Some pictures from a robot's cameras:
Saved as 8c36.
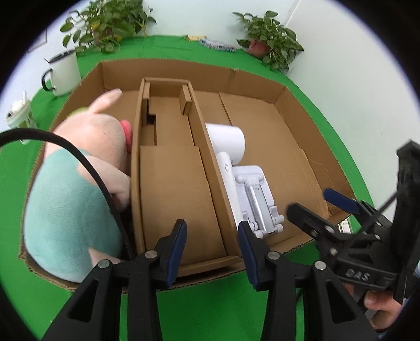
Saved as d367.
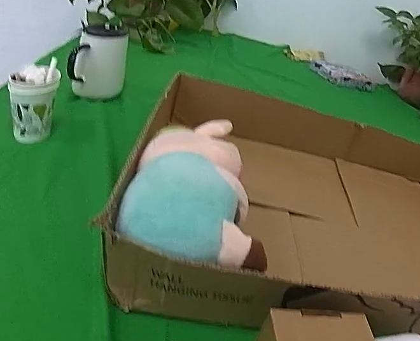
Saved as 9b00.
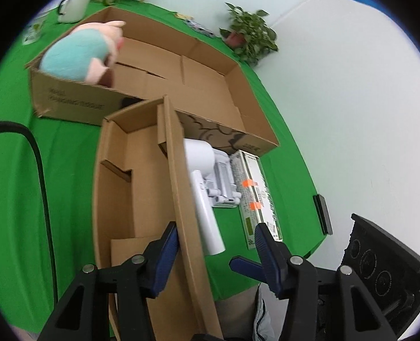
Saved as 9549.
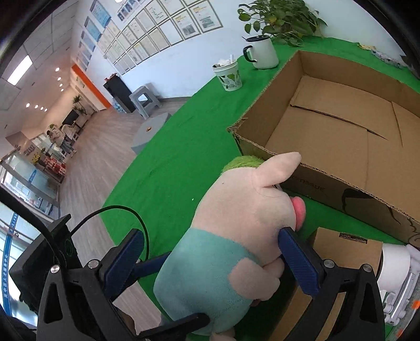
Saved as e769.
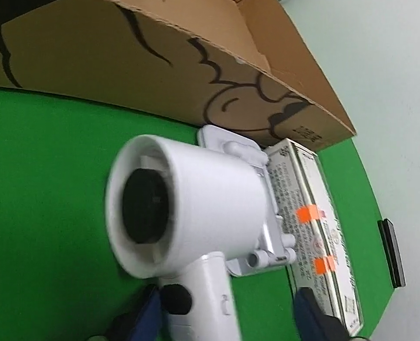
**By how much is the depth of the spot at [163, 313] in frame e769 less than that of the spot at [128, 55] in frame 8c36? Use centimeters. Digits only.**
27.1

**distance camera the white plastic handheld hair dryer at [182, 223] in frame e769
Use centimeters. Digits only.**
9.4

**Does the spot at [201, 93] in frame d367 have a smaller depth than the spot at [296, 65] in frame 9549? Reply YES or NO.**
NO

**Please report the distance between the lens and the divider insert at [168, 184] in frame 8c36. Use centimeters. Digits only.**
14.7

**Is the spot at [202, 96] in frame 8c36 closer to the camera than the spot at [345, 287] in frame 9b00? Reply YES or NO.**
NO

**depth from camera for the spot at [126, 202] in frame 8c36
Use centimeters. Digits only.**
10.9

